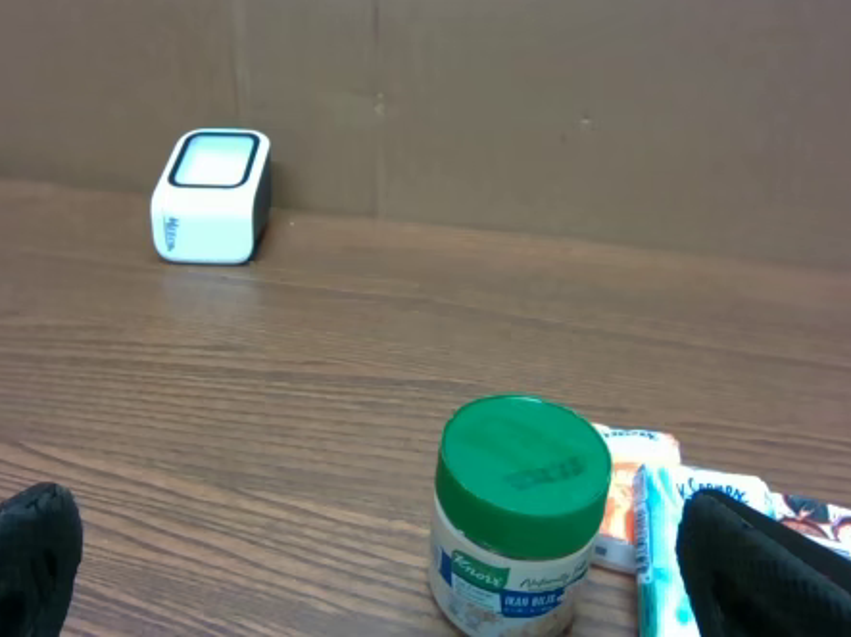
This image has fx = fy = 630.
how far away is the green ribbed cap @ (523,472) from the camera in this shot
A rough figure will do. Roughly 9 in from the viewpoint.
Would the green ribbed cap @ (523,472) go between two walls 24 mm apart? No
